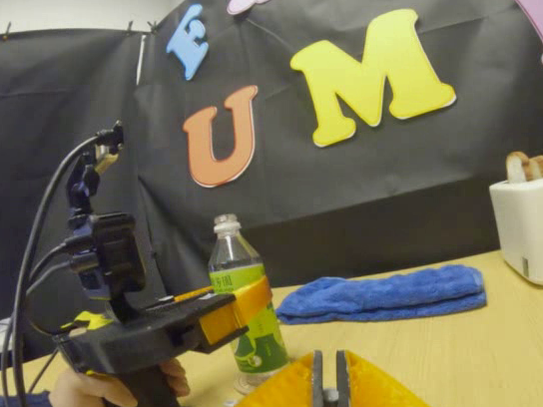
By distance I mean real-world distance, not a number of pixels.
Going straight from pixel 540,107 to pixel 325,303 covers 58 cm.
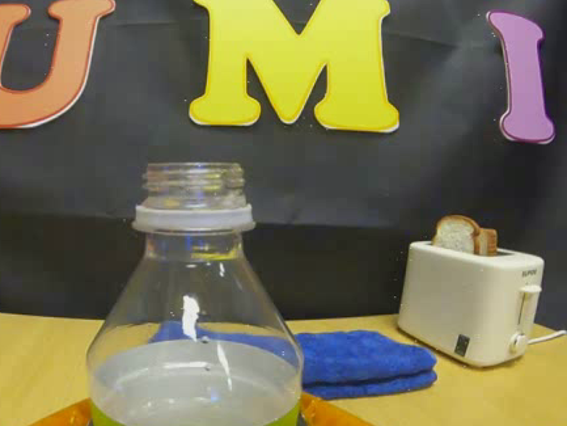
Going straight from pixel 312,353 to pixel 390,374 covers 9 cm.
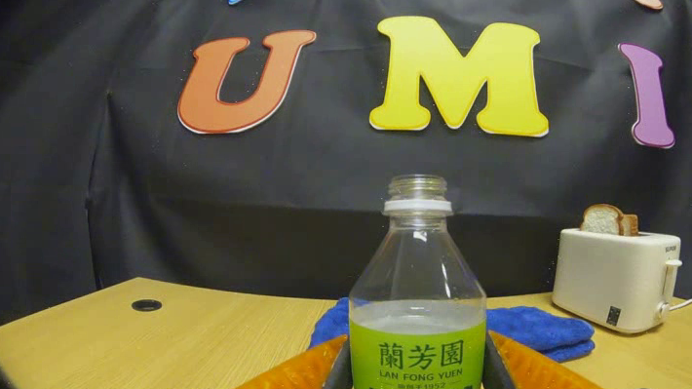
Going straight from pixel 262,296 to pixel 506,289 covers 42 cm.
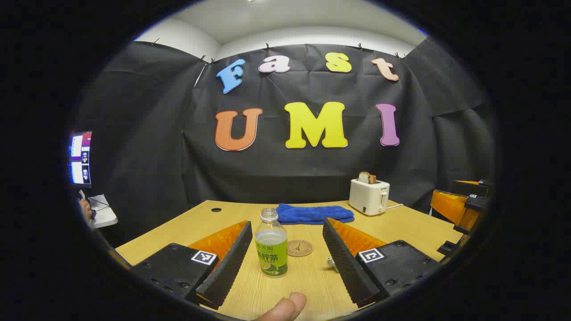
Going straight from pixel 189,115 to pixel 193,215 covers 67 cm.
